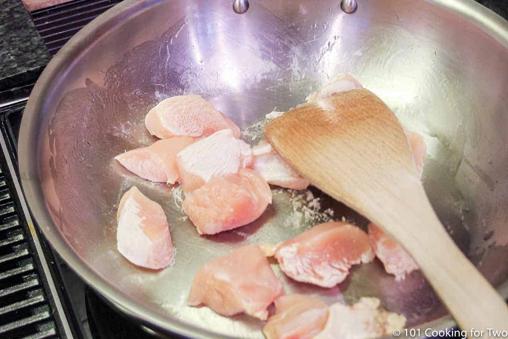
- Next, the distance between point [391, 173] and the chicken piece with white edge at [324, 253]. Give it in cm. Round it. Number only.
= 5
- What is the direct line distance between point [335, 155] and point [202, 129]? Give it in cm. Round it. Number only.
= 9
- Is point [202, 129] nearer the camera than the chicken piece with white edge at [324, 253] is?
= No.
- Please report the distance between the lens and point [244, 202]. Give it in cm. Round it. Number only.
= 38
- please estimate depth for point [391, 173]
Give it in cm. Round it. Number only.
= 36
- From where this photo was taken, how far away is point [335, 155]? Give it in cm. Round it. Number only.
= 37
